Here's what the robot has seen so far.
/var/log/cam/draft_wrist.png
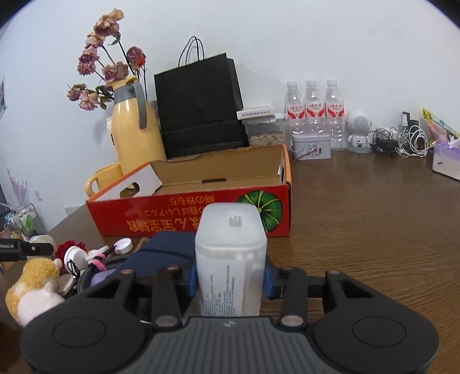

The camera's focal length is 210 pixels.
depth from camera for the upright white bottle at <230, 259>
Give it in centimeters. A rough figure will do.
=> 10cm
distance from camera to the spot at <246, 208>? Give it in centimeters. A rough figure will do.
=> 12cm
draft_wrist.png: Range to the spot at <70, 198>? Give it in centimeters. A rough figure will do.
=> 106cm
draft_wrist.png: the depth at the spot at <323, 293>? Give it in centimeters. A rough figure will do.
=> 9cm
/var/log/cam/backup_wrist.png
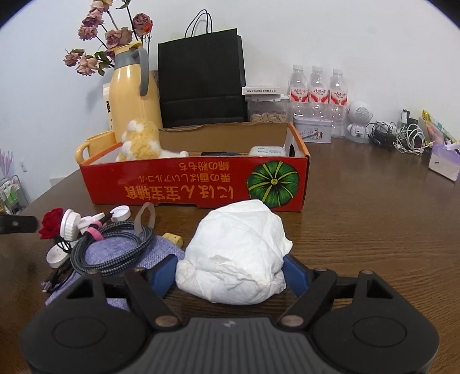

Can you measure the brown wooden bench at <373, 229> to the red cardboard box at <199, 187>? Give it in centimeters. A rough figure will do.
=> 22cm
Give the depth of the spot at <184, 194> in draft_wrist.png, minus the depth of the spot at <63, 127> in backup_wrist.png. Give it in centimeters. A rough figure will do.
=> -54cm
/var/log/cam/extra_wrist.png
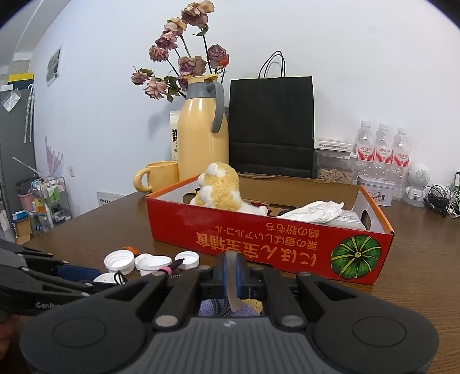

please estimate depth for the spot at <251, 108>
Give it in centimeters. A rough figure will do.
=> 58cm
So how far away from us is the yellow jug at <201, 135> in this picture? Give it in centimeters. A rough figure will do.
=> 50cm
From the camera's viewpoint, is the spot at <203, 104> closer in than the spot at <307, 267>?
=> no
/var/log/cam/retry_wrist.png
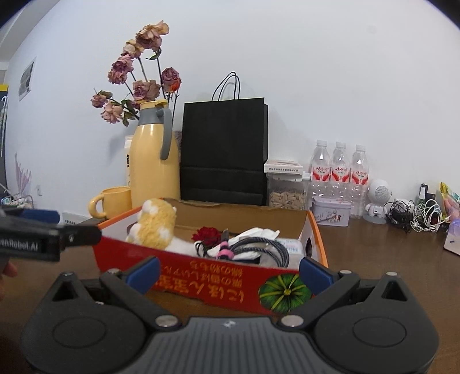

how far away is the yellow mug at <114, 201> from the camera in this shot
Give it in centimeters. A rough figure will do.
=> 52cm
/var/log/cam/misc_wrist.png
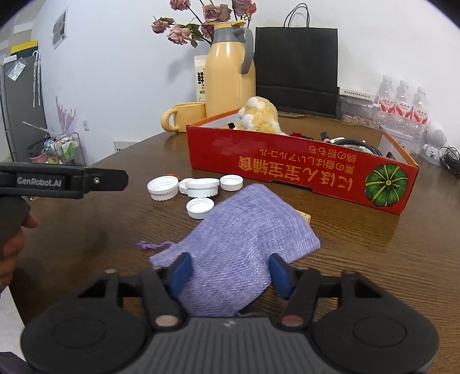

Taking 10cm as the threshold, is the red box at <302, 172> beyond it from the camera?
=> yes
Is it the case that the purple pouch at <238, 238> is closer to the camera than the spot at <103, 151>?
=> yes
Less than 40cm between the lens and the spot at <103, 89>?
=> no
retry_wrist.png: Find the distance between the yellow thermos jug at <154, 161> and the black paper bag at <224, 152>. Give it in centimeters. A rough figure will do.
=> 20cm
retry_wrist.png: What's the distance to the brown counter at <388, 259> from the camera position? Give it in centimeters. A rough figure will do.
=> 34cm
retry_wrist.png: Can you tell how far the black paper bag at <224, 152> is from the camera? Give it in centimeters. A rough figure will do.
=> 59cm
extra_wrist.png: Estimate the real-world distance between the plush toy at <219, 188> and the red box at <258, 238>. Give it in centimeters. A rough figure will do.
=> 8cm
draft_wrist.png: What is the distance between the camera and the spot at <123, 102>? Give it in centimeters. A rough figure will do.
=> 48cm
